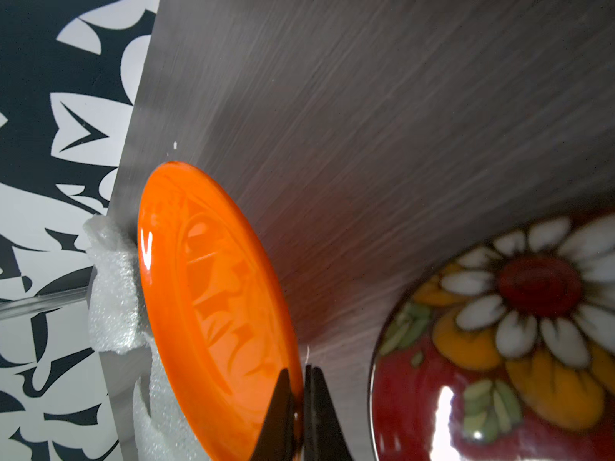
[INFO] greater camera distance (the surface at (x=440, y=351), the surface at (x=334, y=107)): The surface at (x=334, y=107)
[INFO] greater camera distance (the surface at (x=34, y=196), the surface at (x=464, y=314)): The surface at (x=34, y=196)
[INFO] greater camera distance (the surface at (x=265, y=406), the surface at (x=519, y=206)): The surface at (x=265, y=406)
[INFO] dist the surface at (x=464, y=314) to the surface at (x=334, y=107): 10 cm
